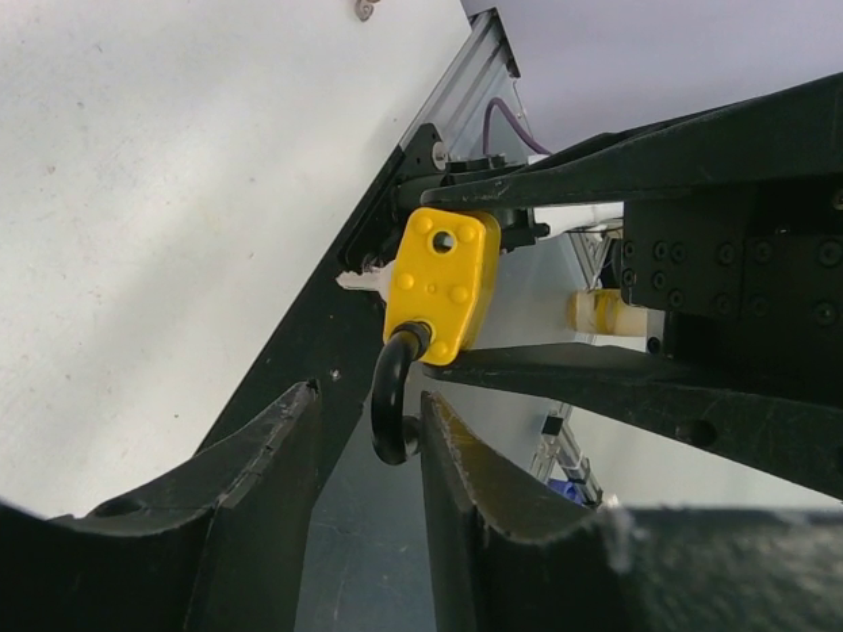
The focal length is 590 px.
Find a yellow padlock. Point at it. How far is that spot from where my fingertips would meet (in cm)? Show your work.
Where the fingertips would meet: pixel (367, 398), depth ≈ 14.9 cm
Yellow padlock: pixel (440, 290), depth ≈ 16.8 cm
Forward = object depth - fingertip depth = 16.8 - 14.9 = 1.9 cm
Right of the fingertips ≈ 2.0 cm
Down from the fingertips ≈ -2.9 cm
Total distance = √(forward² + right² + down²) = √(1.9² + 2.0² + (-2.9)²) = 4.0 cm
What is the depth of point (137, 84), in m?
0.373
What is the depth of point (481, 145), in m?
0.705
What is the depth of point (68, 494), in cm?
35.5
